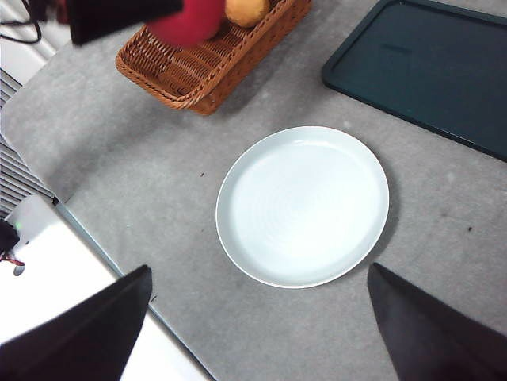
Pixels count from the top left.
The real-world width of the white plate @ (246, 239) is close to 18.5 cm.
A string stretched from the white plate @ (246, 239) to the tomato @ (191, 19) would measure 22.2 cm.
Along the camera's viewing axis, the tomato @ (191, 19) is 27.0 cm out.
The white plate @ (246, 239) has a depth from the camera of 39.2 cm.
